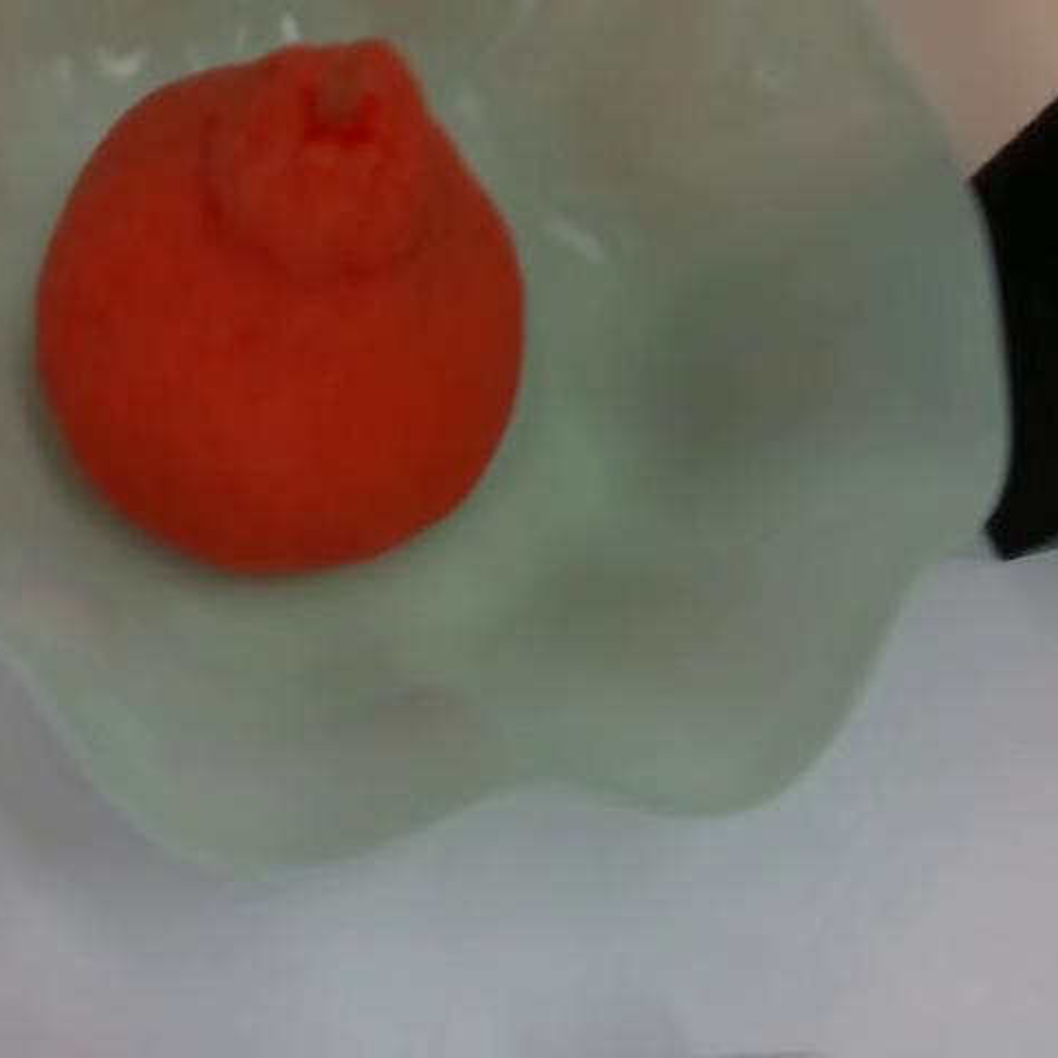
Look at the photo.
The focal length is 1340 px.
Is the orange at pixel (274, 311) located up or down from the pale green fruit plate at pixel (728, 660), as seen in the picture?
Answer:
up
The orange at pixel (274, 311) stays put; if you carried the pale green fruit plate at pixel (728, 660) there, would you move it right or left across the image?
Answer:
left
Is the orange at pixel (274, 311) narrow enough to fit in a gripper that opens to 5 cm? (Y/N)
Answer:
N
